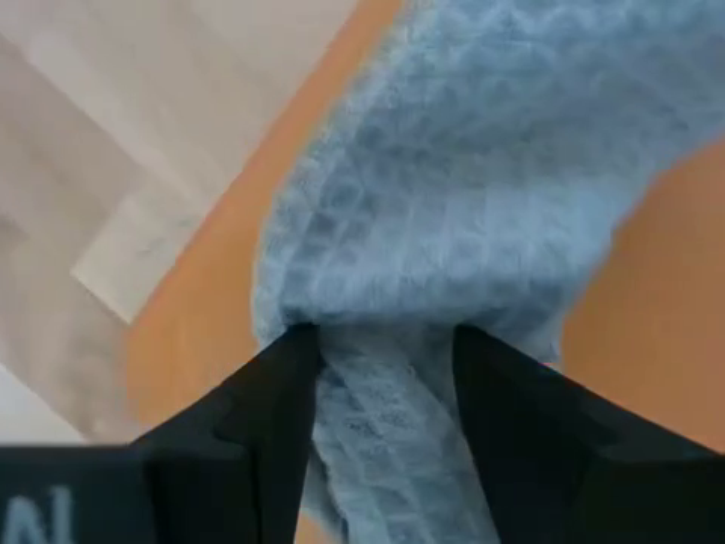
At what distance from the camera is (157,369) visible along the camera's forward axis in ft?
0.549

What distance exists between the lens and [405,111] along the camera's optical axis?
0.305 ft

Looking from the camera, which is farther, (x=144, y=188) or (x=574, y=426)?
(x=144, y=188)

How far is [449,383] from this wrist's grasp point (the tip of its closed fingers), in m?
0.014

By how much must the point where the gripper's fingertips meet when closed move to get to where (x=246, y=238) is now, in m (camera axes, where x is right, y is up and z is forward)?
(-0.044, 0.030, 0.046)

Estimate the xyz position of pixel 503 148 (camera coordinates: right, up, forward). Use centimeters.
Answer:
(2.9, 2.6, 10.3)

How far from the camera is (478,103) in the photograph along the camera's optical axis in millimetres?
96

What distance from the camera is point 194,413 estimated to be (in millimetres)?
64

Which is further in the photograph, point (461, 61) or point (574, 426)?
point (461, 61)

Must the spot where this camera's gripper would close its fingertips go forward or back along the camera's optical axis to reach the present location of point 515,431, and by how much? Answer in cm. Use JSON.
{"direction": "back", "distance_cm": 3.1}

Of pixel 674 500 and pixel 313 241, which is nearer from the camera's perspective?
pixel 674 500

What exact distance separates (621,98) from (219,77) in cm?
10.9

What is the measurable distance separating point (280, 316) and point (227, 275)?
0.211ft

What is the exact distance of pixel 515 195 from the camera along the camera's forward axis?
0.102m

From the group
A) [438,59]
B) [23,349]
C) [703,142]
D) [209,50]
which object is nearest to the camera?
[438,59]

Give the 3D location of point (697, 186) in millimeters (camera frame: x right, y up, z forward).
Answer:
(92, 24, 137)

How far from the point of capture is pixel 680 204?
0.140 m

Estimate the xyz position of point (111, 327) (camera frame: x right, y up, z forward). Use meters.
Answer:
(-0.087, -0.019, 0.166)

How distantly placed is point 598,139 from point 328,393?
0.081 m

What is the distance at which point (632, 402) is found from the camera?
152 mm

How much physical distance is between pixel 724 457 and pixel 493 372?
44mm

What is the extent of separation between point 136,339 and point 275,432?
0.119 m

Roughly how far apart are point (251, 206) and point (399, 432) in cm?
8.3

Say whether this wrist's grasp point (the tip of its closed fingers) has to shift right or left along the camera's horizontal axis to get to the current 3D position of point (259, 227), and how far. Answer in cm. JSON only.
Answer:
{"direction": "left", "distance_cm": 4.0}

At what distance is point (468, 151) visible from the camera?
0.101 meters

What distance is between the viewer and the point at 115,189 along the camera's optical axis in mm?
157

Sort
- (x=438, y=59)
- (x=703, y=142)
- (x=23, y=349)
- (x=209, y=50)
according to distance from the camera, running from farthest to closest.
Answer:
(x=23, y=349), (x=209, y=50), (x=703, y=142), (x=438, y=59)
